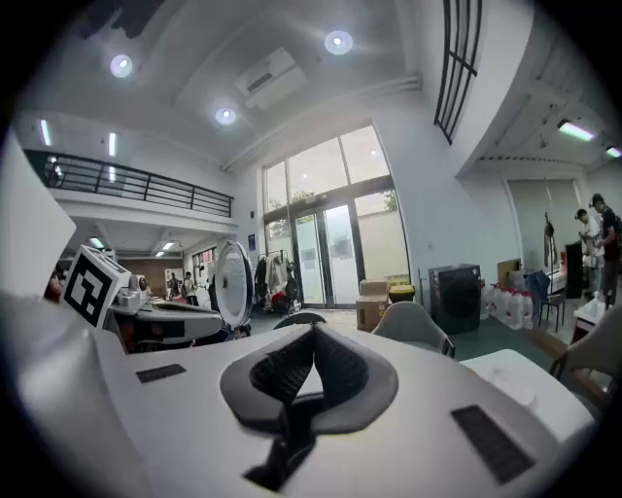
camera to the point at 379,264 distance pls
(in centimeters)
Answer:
around 393 cm
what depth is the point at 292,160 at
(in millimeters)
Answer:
around 5395 mm
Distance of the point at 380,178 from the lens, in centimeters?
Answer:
around 387 cm
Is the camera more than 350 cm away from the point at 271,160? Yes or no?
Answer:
yes
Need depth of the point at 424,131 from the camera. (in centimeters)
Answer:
around 295 cm
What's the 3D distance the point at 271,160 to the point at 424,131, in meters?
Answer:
around 5.77 m
